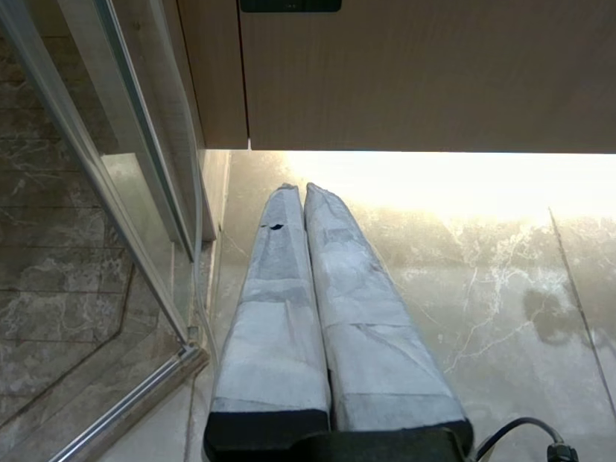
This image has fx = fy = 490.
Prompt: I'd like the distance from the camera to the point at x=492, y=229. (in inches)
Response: Roughly 30.8 in

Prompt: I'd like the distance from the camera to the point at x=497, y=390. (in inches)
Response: Roughly 25.6 in

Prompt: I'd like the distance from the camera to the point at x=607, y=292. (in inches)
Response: Roughly 28.8 in

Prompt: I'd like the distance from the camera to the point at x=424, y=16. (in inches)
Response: Roughly 18.5 in

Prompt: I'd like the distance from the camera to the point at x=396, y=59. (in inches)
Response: Roughly 20.0 in

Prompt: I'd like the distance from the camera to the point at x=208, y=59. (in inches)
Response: Roughly 19.4 in

